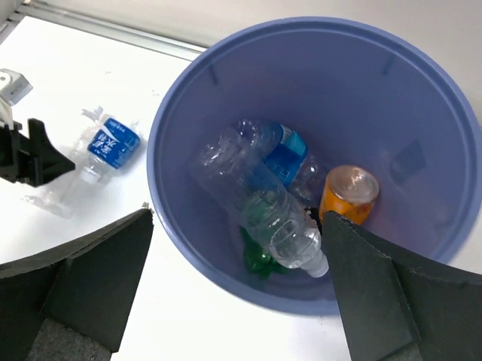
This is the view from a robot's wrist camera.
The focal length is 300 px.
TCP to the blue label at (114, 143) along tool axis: 282 millimetres
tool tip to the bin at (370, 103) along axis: 172 millimetres
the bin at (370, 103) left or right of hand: right
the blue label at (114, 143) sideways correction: 220 millimetres left
